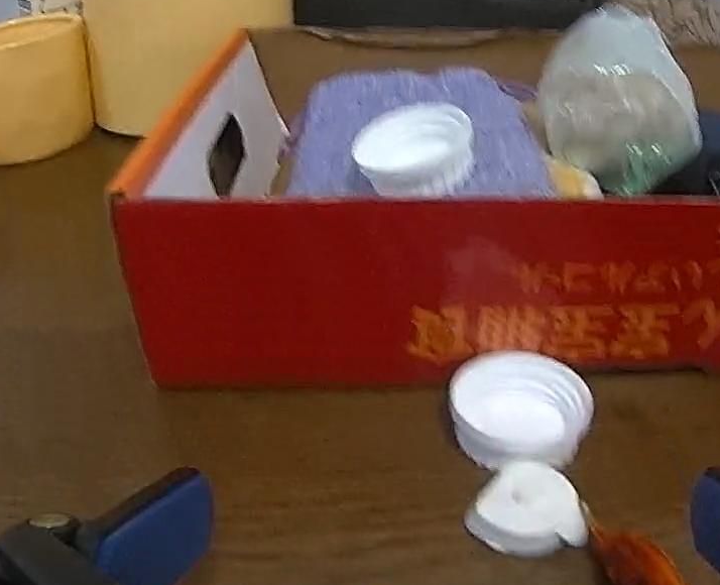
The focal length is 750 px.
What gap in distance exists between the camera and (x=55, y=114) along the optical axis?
43.3cm

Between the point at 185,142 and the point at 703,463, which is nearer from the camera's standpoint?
the point at 703,463

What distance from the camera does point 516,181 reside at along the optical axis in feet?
0.80

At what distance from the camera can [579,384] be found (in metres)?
0.22

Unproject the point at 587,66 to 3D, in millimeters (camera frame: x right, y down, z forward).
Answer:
(79, -81, 250)

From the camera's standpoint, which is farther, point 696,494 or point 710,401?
point 710,401

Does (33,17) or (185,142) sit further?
(33,17)

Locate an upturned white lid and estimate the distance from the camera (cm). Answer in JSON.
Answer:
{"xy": [521, 410], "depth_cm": 21.0}

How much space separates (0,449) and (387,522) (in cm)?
12.9

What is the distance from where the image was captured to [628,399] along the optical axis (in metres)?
0.23

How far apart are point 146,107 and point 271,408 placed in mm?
272

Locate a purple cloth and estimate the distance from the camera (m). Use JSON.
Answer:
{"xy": [334, 133], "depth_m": 0.305}

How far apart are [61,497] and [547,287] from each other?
0.16 metres

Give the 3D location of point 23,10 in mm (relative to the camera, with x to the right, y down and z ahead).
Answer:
(-263, -212, 509)

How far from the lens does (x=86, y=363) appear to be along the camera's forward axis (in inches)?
10.34

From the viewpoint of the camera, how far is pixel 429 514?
19.9 centimetres

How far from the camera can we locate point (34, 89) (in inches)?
16.39

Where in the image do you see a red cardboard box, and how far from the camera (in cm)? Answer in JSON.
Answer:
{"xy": [560, 281], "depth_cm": 21.6}

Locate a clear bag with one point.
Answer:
(615, 110)

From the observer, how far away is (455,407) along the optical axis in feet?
0.69

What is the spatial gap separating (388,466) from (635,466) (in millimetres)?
73
